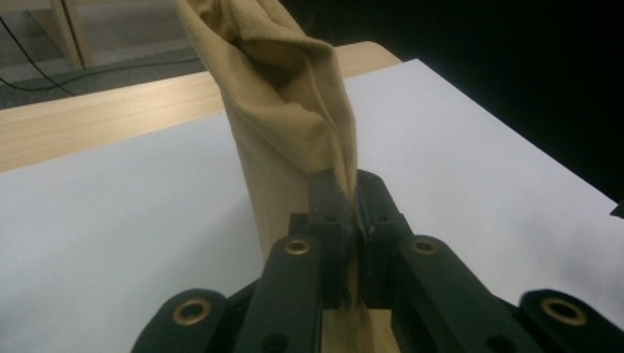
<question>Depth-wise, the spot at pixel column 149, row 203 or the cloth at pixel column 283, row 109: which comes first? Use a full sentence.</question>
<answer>When the spot at pixel column 149, row 203 and the cloth at pixel column 283, row 109 are compared by distance to the camera, the closer is the cloth at pixel column 283, row 109.</answer>
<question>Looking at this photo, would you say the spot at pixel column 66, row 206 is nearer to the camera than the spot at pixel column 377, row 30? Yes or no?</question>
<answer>yes</answer>
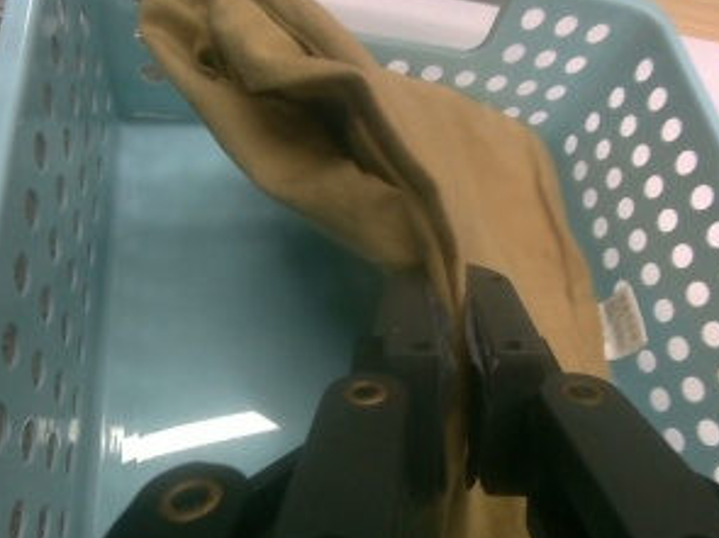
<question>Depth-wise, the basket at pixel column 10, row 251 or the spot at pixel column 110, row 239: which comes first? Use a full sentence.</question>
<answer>When the basket at pixel column 10, row 251 and the spot at pixel column 110, row 239 are compared by distance to the camera, the closer is the basket at pixel column 10, row 251.</answer>
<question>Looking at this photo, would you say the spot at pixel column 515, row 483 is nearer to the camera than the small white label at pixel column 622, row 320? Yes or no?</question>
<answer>yes</answer>
